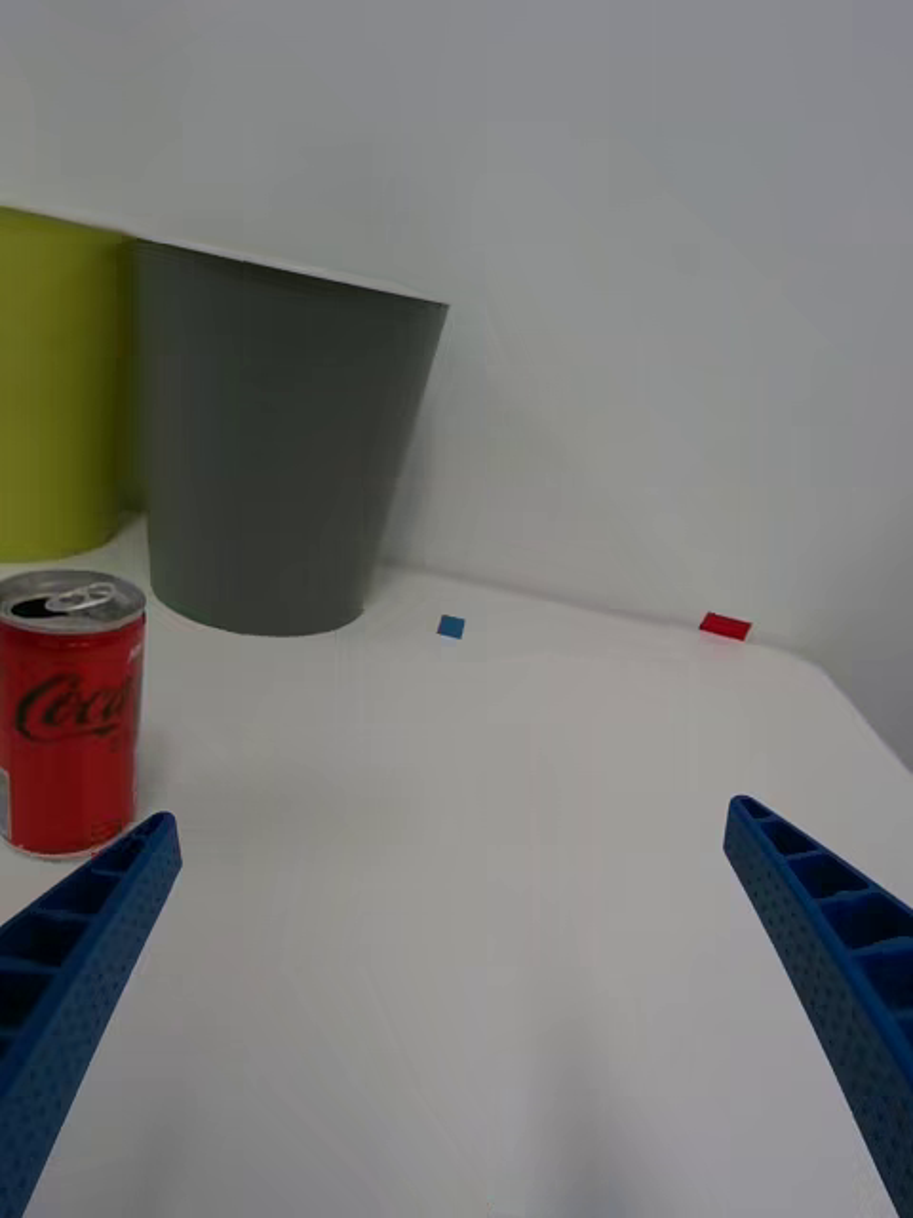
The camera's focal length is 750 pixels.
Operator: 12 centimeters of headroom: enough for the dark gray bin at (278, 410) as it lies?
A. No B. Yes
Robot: A
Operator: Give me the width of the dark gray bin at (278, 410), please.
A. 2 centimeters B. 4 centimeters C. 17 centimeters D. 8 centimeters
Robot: C
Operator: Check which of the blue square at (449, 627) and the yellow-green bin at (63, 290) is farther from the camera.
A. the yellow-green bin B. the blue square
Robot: B
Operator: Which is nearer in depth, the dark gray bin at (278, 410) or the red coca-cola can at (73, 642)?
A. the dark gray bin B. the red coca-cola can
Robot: B
